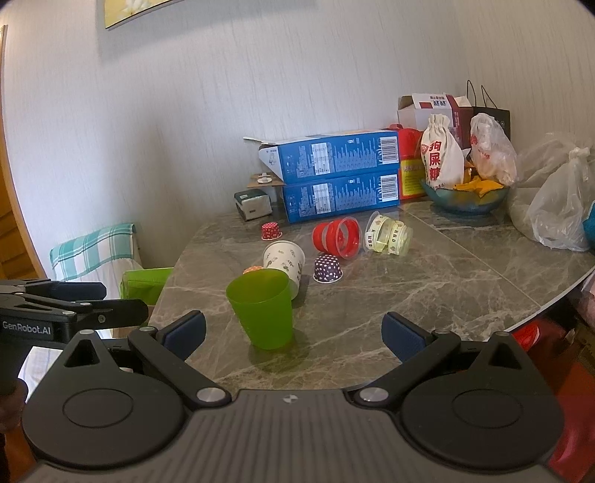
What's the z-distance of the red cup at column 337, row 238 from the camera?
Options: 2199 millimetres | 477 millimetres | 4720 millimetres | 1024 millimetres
477 millimetres

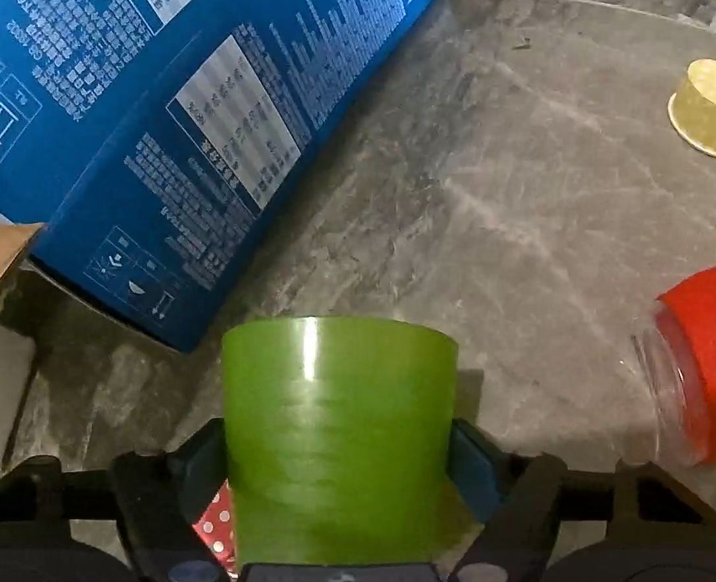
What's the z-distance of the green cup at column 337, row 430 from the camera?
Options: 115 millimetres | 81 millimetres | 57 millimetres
115 millimetres

